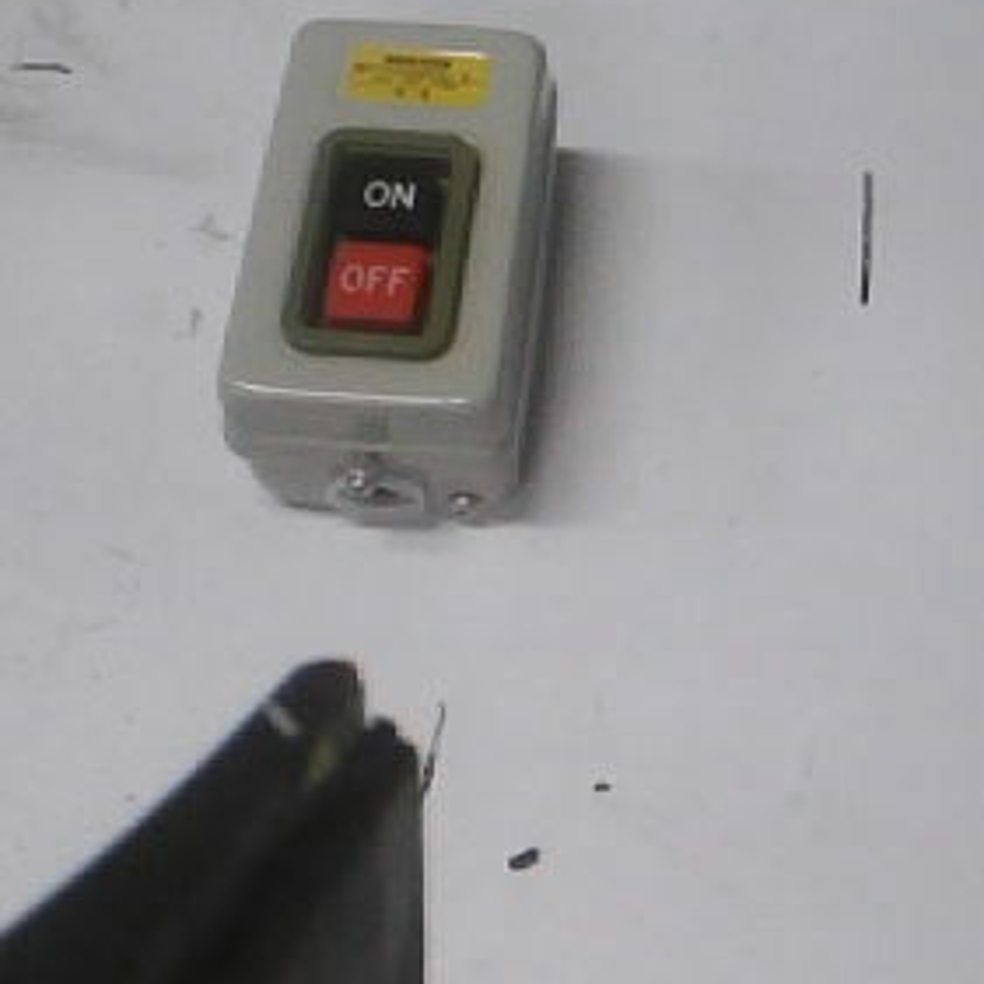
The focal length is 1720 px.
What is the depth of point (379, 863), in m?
0.11
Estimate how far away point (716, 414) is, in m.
0.38
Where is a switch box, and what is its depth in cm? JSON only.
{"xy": [383, 334], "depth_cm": 33.2}
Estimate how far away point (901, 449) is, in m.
0.38
